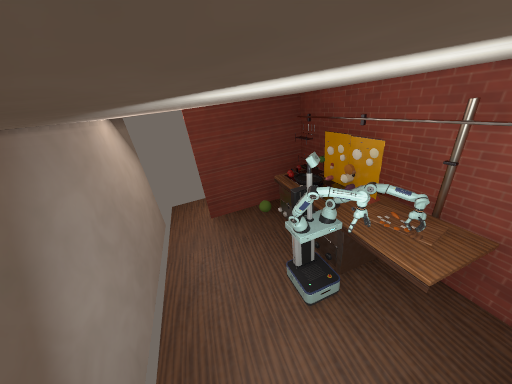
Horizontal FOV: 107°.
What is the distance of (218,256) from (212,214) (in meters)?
1.282

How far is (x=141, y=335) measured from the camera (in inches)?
77.35

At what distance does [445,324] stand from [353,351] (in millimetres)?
1002

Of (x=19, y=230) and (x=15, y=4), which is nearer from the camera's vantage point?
(x=15, y=4)

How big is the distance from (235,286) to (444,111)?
3098 millimetres

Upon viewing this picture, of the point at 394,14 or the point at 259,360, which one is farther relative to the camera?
the point at 259,360

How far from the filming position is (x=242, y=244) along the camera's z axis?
3387mm

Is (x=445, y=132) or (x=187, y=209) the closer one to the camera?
(x=445, y=132)

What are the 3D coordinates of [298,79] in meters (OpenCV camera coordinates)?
(0.125, -0.331, 0.558)

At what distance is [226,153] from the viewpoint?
12.748ft

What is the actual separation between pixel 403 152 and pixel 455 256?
4.219 feet

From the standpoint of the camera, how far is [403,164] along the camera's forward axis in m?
2.368

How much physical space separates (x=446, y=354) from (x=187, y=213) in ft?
15.146

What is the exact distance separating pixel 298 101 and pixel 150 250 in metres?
3.936

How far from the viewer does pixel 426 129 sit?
204.6cm

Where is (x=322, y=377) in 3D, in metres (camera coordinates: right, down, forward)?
(0.588, 1.640, 1.673)

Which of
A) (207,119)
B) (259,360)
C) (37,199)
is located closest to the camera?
(37,199)

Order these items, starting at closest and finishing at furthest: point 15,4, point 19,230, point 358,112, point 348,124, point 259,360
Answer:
point 15,4
point 19,230
point 259,360
point 358,112
point 348,124

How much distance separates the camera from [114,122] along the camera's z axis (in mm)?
2883

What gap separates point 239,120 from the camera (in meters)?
3.736

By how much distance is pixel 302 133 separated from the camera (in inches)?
167.44

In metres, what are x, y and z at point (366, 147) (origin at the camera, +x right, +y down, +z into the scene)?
(1.382, -0.556, 2.367)

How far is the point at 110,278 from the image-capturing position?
1.709 m
